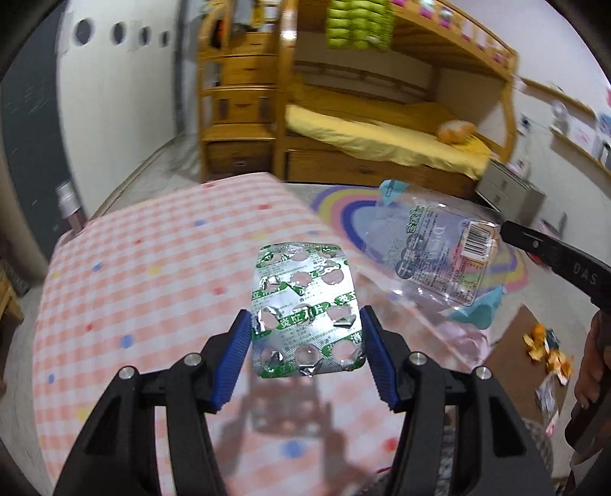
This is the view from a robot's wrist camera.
Prompt: Work out whether point 359,409 or the checked tablecloth near 152,275 is the more distant one.
Response: the checked tablecloth near 152,275

Prompt: Next, the distance between point 193,377 and the checked tablecloth near 152,275. [inches]
Response: around 8.3 inches

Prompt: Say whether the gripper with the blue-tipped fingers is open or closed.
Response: Closed on a blister pack

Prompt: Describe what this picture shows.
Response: A gripper with blue-tipped fingers holds a silver and green blister pack above a table with a pink and white checked cloth, while another handheld tool holds a clear plastic bag, with a wooden bunk bed in the background.

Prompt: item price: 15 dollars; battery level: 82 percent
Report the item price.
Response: 15 dollars

Prompt: Is the gap between the camera and point 302,197 smaller than 30 inches? (Y/N)
Response: N

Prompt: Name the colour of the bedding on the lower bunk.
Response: Yellow

